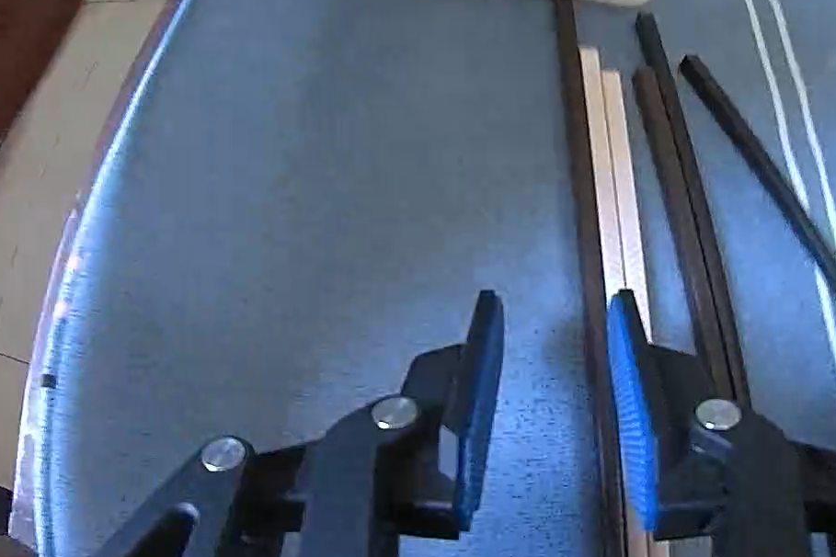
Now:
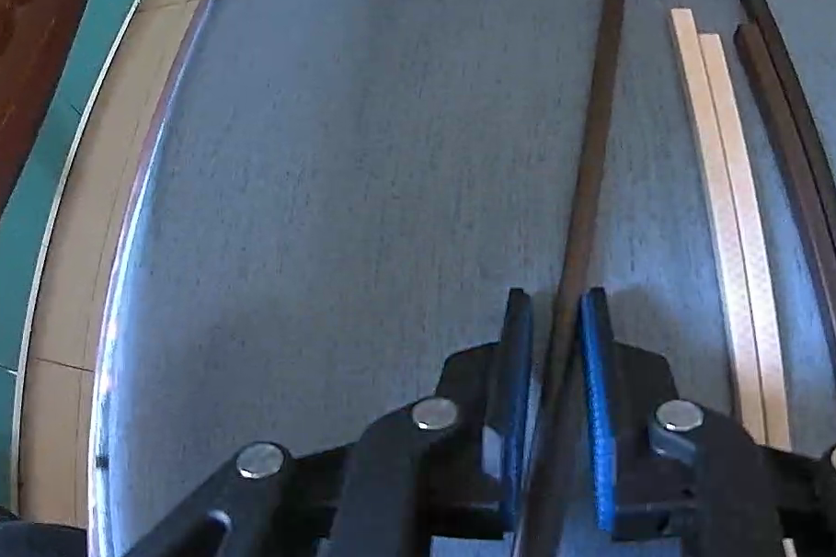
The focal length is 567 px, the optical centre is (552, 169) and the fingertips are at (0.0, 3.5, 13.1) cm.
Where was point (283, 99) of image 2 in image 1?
[245, 92]
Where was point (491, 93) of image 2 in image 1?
[422, 107]
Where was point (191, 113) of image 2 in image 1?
[160, 97]
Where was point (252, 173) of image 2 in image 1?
[209, 164]
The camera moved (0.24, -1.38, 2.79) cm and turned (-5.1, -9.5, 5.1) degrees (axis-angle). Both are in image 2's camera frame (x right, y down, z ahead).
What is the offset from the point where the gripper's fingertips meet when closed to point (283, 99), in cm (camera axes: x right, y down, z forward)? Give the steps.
In image 1: (245, 92)
Lens distortion: too large to triangulate
Estimated depth ~ 15.0 cm
Right of the camera ~ -7.8 cm
Down from the camera ~ -2.0 cm
From the fingertips = (right, down, depth) - fingertips = (-7.8, -2.0, 15.0) - (0.0, 3.5, 13.1) = (-7.8, -5.5, 1.9) cm
Would closing now pinch that exact spot? no
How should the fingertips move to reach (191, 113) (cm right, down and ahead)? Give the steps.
In image 1: (160, 97)
Lens distortion: too large to triangulate
Estimated depth ~ 13.1 cm
Right of the camera ~ -9.8 cm
Down from the camera ~ -1.5 cm
From the fingertips = (right, down, depth) - fingertips = (-9.8, -1.5, 13.1) - (0.0, 3.5, 13.1) = (-9.8, -5.0, 0.0) cm
Would closing now pinch that exact spot? no
